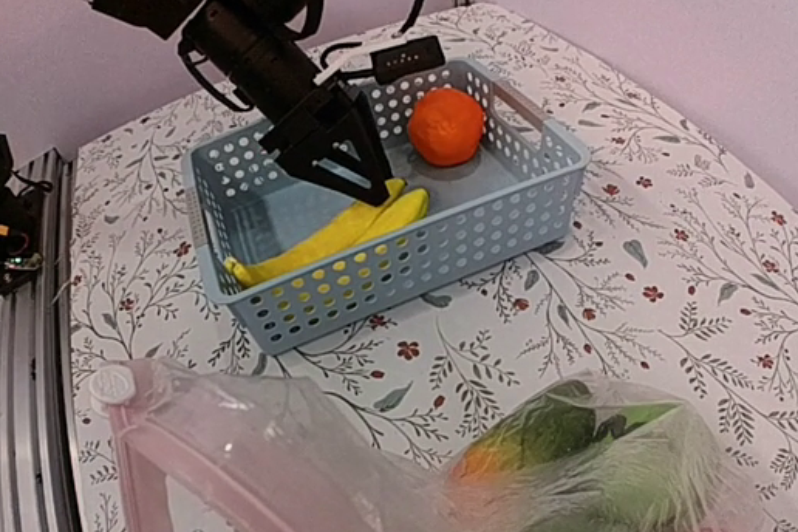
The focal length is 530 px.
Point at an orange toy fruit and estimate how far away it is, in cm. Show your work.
Pixel: (447, 119)
Edges: (412, 116), (480, 139)
Size in pixels = sqrt((480 - 412)**2 + (139 - 116)**2) = 72 px
Actual size ~ 6.5 cm
Distance from the camera = focal length * actual size / size in pixels = 530 * 6.5 / 72 = 47.8 cm
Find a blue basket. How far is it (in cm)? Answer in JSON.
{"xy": [498, 204], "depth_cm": 35.3}
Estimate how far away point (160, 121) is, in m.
0.658
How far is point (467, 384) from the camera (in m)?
0.361
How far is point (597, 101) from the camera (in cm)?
54.0
